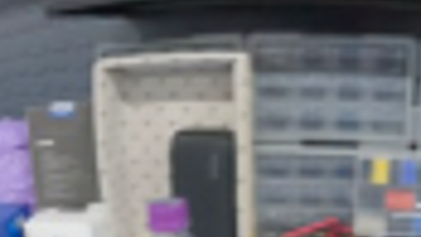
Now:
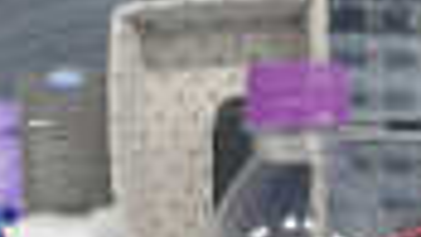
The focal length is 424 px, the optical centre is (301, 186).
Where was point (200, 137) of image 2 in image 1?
[163, 152]
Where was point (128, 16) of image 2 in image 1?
[105, 69]
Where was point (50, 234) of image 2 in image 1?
[58, 226]
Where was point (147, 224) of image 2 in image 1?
[127, 215]
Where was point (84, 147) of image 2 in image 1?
[79, 158]
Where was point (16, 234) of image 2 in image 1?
[33, 227]
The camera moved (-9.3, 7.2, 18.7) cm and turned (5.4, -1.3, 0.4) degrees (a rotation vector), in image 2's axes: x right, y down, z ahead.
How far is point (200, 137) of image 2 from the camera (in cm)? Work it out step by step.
In image 1: (163, 152)
Lens distortion: too large to triangulate
Estimated depth ~ 53.4 cm
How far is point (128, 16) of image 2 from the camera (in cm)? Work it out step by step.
In image 1: (105, 69)
Lens distortion: too large to triangulate
Estimated depth ~ 44.1 cm
